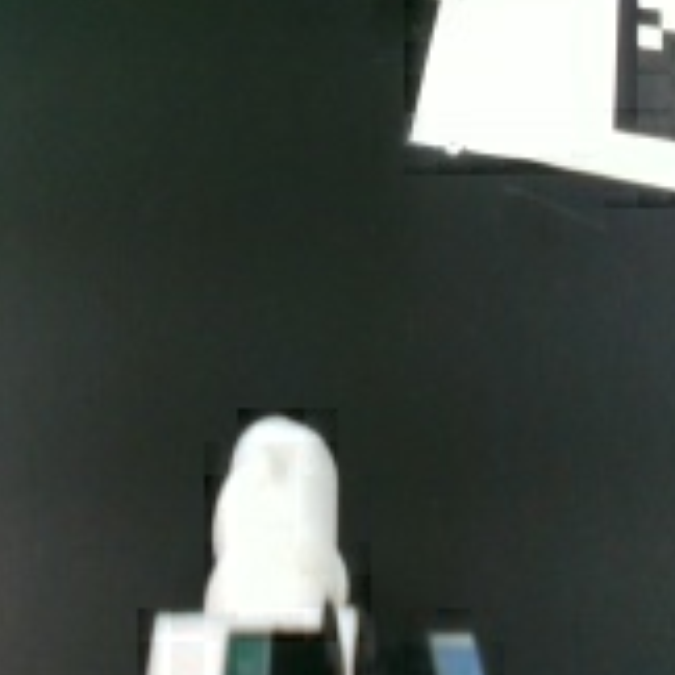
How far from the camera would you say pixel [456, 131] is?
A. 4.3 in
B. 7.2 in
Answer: B.
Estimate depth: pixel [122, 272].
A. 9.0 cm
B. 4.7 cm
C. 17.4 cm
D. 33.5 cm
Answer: C.
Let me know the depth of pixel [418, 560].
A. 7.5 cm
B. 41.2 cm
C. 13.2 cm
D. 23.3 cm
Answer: C.
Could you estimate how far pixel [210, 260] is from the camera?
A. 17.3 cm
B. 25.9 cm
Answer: A.
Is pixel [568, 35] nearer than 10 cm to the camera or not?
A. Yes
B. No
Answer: B.
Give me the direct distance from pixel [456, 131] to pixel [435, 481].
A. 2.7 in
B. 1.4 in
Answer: A.
